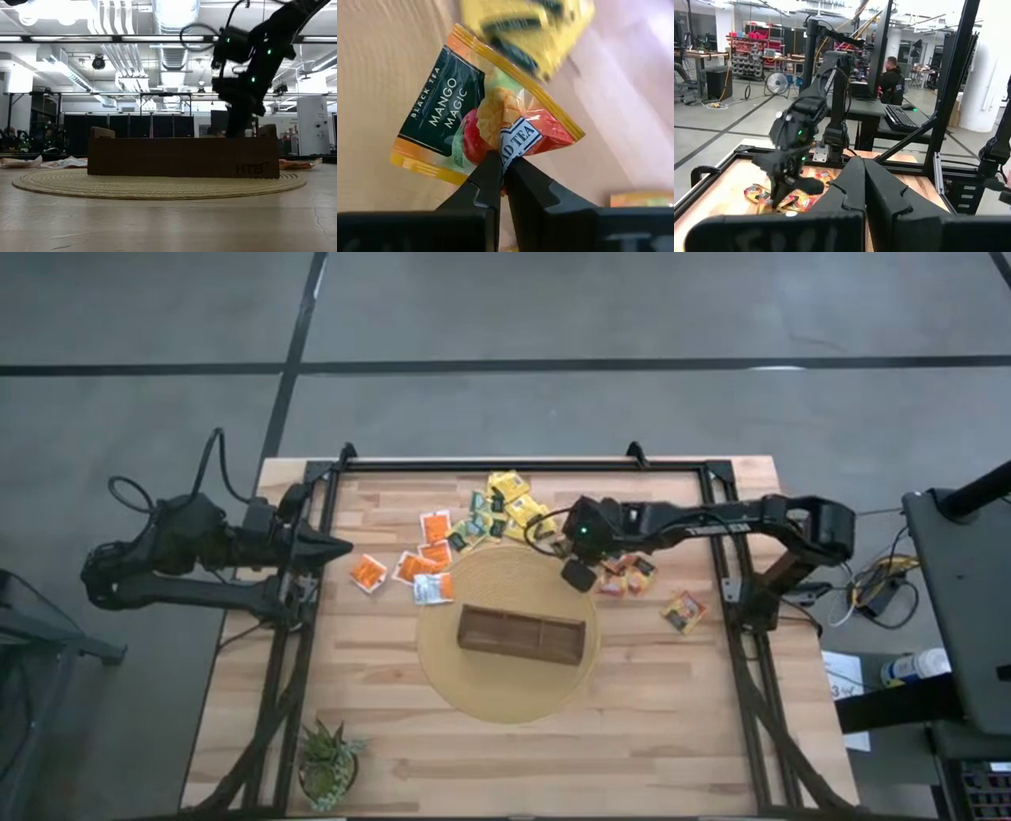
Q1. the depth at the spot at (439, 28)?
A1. I'd say 16.5 centimetres.

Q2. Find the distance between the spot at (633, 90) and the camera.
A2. 18.4 centimetres.

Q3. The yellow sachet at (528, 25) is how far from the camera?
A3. It's about 16.7 centimetres away.

